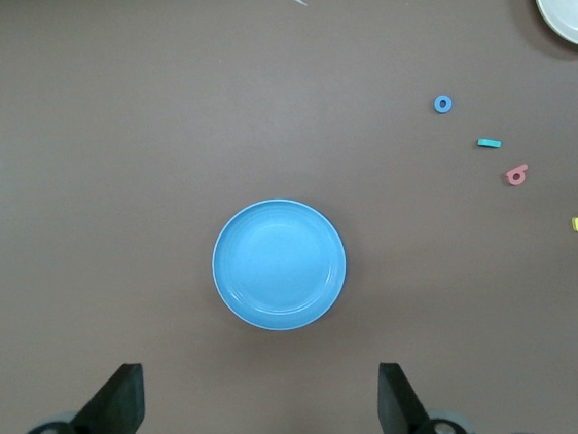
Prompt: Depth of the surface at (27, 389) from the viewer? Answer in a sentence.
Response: It's 63.5 cm away.

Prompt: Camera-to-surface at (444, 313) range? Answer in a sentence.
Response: Its depth is about 61.8 cm.

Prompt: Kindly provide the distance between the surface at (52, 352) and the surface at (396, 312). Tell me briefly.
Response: approx 54.9 cm

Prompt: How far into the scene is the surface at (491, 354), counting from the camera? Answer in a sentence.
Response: It's roughly 62.3 cm from the lens.

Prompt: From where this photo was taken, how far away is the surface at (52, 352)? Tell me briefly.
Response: 62.9 cm, roughly.

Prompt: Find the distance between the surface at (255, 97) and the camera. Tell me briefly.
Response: Around 58.8 cm.

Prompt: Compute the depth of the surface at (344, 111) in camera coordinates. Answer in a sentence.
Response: Its depth is about 58.9 cm.

